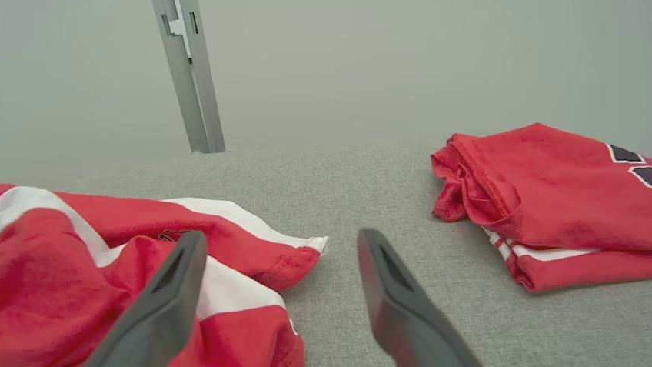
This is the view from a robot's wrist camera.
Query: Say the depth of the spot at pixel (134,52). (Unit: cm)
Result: approx. 69.0 cm
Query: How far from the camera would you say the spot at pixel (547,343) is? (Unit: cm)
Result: approx. 22.0 cm
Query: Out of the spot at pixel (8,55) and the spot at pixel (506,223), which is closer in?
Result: the spot at pixel (506,223)
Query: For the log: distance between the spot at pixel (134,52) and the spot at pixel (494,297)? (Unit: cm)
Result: approx. 71.7 cm
